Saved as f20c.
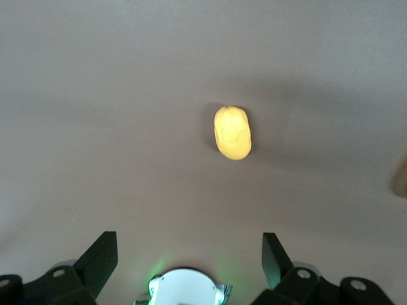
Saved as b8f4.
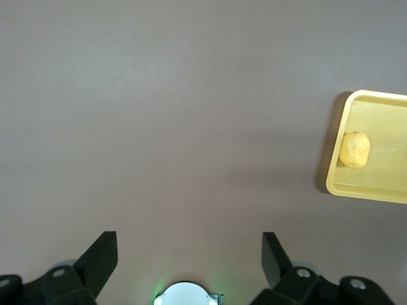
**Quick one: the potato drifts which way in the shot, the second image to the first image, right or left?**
left

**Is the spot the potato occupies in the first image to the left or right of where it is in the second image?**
left

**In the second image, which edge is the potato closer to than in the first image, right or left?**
right

